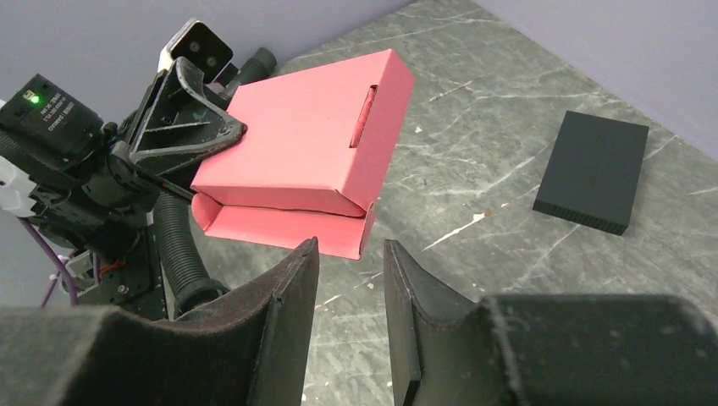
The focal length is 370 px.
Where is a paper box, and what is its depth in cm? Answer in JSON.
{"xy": [288, 189], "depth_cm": 17.9}
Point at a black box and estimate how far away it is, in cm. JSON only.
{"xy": [587, 190], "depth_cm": 43.8}
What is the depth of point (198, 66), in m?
0.324
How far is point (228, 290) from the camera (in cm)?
44.9
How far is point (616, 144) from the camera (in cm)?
46.3
